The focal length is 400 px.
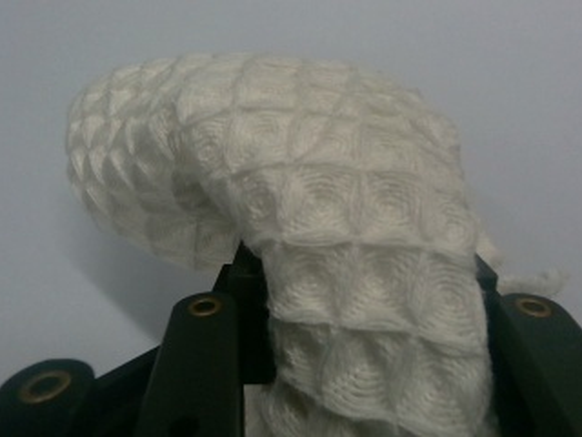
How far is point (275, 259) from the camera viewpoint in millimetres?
71

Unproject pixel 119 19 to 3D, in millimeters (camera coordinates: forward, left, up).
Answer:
(252, 108, 126)

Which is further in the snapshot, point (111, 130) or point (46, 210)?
point (46, 210)

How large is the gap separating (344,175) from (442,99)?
0.16 m

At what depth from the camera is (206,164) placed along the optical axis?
81 millimetres

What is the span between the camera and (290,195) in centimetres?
7.3

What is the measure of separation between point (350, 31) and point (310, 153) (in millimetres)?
196

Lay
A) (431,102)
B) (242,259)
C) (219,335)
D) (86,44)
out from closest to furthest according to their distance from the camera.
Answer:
(219,335) < (242,259) < (431,102) < (86,44)

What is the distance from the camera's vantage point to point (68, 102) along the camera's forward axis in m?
0.21

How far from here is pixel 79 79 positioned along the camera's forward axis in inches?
8.78

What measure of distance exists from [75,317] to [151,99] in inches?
3.96

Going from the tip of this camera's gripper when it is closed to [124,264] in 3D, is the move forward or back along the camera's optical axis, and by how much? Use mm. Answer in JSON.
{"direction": "forward", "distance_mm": 52}

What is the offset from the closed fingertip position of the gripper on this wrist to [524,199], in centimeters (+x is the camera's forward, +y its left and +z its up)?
(6.4, -9.3, 1.7)

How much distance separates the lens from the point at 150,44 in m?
0.24

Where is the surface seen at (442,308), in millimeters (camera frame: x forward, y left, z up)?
(66, -26, -15)

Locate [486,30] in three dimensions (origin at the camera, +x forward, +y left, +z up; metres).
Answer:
(0.241, -0.122, 0.118)

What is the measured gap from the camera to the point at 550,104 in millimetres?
207

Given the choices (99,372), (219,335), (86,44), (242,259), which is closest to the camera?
(219,335)

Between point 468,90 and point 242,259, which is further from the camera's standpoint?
point 468,90

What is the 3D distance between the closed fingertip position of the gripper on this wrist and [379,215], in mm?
42

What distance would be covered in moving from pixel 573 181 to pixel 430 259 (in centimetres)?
15.9

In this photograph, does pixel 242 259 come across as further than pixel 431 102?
No

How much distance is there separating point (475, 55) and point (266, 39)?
125 millimetres

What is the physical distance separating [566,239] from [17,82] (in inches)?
11.37

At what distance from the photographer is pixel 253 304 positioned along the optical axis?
0.266 ft

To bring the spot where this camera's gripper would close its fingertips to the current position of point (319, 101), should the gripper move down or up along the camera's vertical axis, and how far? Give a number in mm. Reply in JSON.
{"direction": "up", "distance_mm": 34}

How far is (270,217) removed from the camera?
0.07 m
